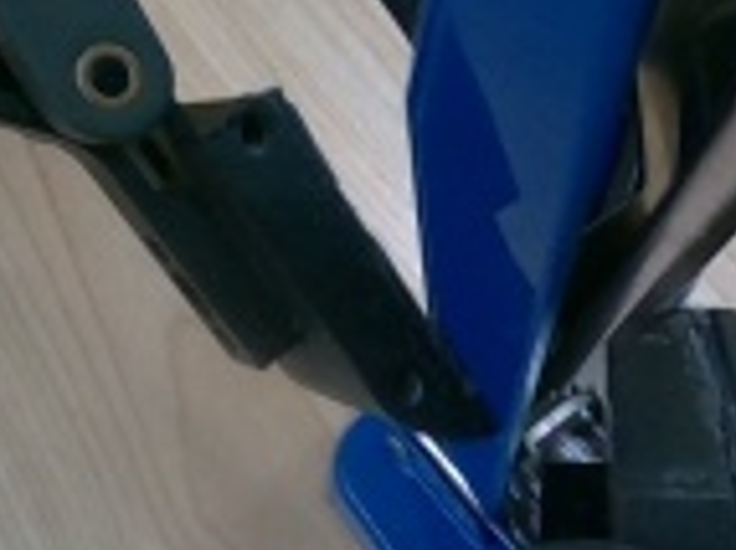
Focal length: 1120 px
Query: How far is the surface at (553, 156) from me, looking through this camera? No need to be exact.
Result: Roughly 86 millimetres
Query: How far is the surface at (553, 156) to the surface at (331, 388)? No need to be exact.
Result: Roughly 36 millimetres
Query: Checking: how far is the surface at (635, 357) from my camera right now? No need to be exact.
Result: Roughly 90 millimetres
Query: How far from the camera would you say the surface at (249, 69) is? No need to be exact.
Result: Roughly 212 millimetres
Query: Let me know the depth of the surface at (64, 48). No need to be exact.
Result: Roughly 91 millimetres
